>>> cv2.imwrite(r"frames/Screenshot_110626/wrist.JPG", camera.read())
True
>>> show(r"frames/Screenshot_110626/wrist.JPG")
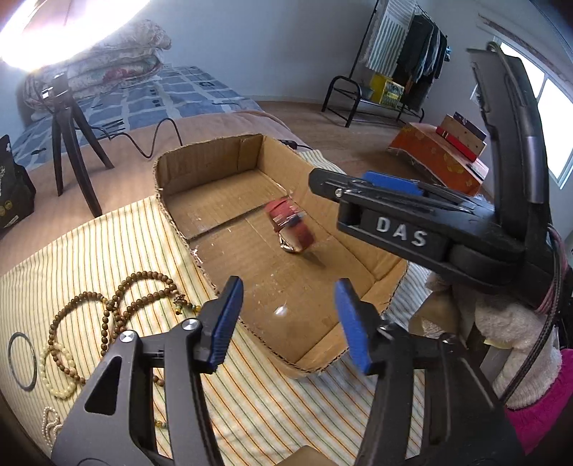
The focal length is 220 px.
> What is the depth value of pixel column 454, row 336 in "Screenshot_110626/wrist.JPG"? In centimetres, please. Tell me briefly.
The camera is 6.2 cm from pixel column 454, row 336 in "Screenshot_110626/wrist.JPG".
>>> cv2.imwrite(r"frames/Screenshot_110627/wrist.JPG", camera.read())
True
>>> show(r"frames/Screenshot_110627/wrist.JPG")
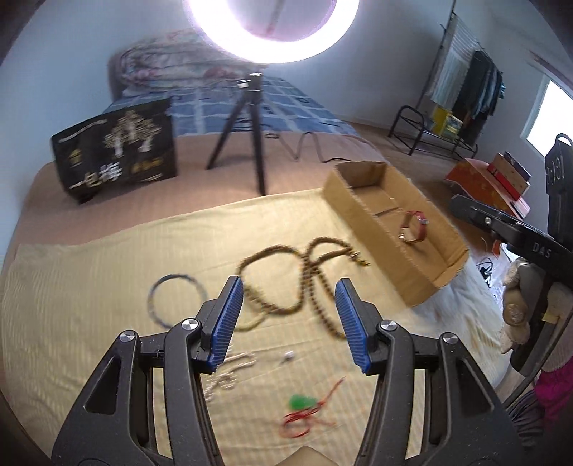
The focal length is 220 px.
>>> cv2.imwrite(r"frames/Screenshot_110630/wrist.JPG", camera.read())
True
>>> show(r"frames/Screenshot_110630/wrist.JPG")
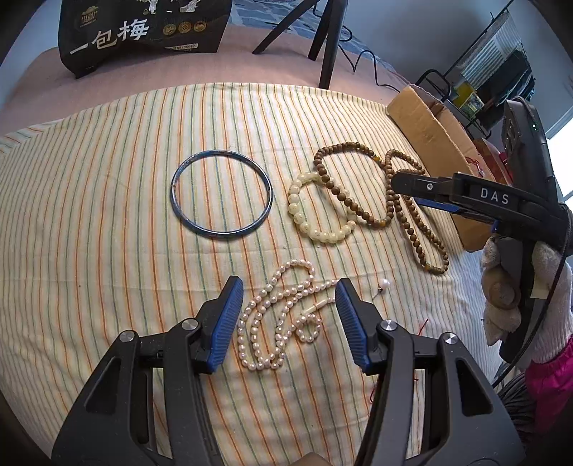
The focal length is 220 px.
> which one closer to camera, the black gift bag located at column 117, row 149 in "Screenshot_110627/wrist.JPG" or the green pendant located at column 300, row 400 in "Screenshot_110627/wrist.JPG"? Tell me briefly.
That's the green pendant.
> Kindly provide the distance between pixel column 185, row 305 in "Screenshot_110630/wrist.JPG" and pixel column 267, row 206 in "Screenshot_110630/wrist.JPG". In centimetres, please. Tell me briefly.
Approximately 8.3 cm.
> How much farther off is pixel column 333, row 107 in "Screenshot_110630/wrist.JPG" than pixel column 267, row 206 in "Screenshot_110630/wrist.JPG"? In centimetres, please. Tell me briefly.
Something like 9.2 cm.
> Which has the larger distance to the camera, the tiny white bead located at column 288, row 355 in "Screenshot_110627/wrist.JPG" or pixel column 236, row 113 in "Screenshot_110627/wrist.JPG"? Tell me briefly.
Pixel column 236, row 113 in "Screenshot_110627/wrist.JPG", I'd say.
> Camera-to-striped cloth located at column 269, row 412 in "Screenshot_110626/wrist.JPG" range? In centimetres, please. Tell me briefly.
13.3 cm from the camera.
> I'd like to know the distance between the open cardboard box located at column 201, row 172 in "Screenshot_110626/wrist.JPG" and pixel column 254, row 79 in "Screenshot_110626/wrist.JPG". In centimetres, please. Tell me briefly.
Somewhere around 158.2 cm.
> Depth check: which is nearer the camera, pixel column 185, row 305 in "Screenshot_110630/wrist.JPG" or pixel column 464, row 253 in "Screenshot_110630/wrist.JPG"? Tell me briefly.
Should be pixel column 185, row 305 in "Screenshot_110630/wrist.JPG".
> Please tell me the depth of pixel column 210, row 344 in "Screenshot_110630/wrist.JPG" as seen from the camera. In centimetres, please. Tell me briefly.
It's roughly 6.8 cm from the lens.
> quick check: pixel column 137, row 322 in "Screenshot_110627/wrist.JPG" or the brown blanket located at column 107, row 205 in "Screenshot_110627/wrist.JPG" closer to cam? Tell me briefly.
Looks like pixel column 137, row 322 in "Screenshot_110627/wrist.JPG".
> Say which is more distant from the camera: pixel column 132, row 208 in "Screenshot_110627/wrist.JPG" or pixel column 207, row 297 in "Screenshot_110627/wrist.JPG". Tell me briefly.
Pixel column 132, row 208 in "Screenshot_110627/wrist.JPG" is more distant.
